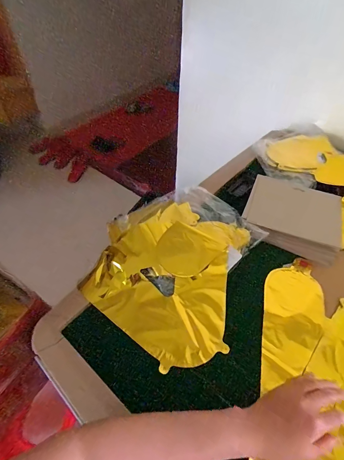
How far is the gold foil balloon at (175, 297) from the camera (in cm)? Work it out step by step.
Opposite edges: (164, 201), (164, 373)
True span ≈ 33.8 cm
Span in pixels = 373 - 201 = 172 px
Focal length ≈ 270 px
Distance = focal length × true span / span in pixels = 270 × 33.8 / 172 = 53.1 cm
